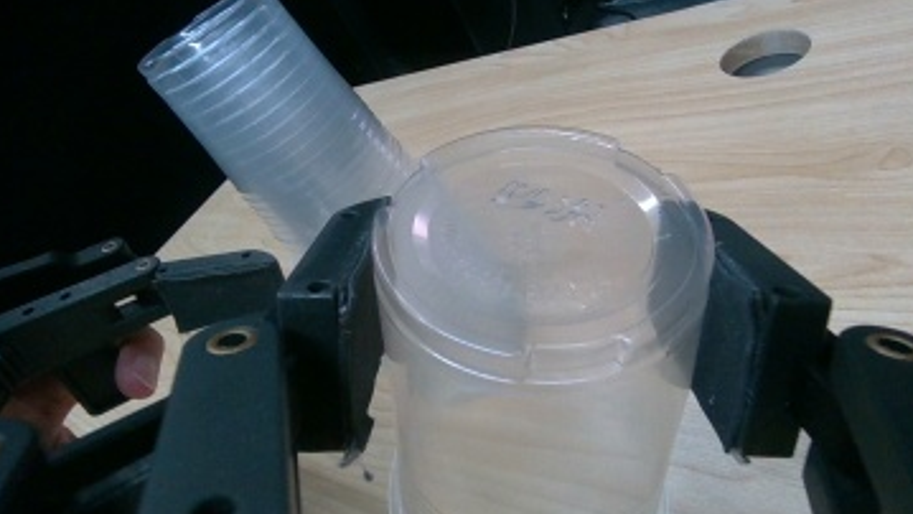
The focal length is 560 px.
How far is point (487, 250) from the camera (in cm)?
8.4
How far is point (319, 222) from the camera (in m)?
0.194
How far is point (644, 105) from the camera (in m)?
0.359
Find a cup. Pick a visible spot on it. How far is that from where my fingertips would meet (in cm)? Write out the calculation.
Where the fingertips would meet: pixel (513, 250), depth ≈ 11.2 cm
Cup: pixel (542, 243), depth ≈ 8.5 cm
Ahead = object depth - fingertip depth = 8.5 - 11.2 = -2.7 cm
Right of the fingertips ≈ 0.2 cm
Down from the fingertips ≈ -0.3 cm
Straight-line distance = √(ahead² + right² + down²) = √((-2.7)² + 0.2² + (-0.3)²) = 2.7 cm
